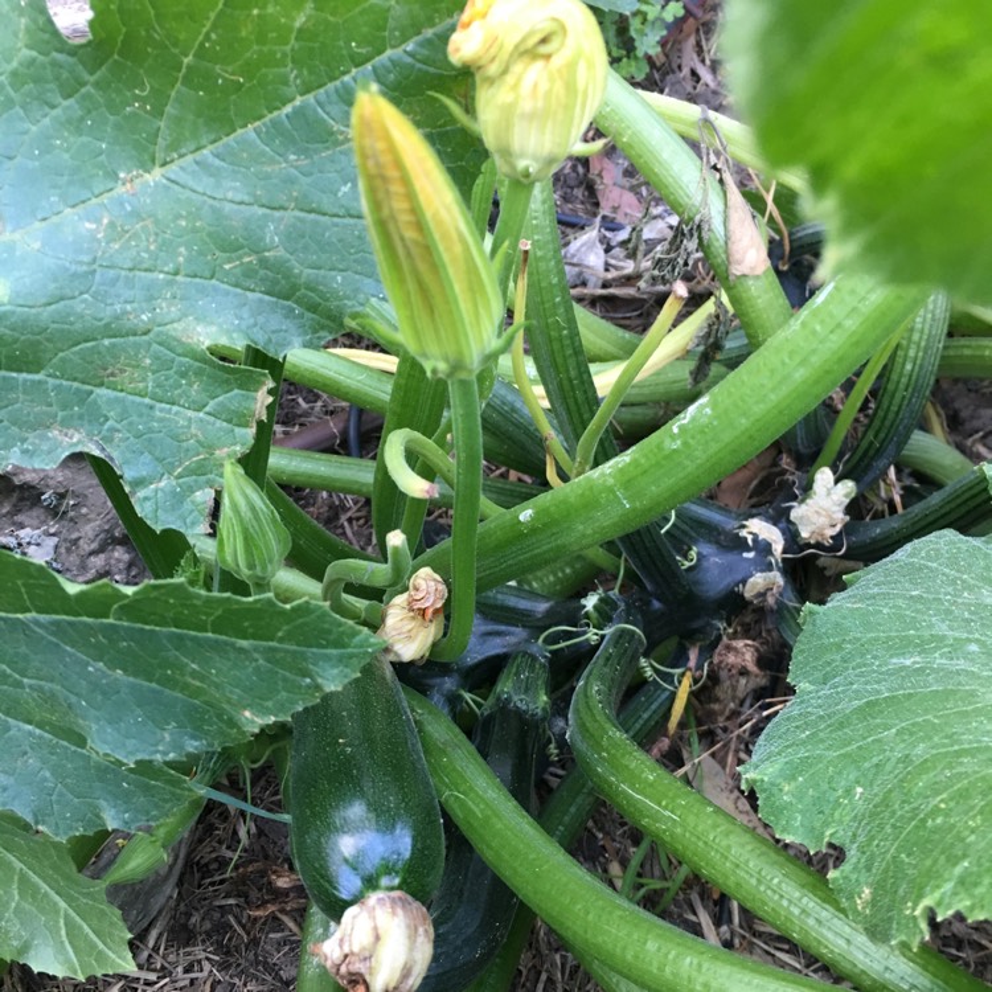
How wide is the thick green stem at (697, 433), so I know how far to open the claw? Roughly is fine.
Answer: ~1 inch
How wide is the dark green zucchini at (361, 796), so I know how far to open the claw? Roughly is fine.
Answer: ~2 inches
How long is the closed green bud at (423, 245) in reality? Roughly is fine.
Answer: ~3 inches
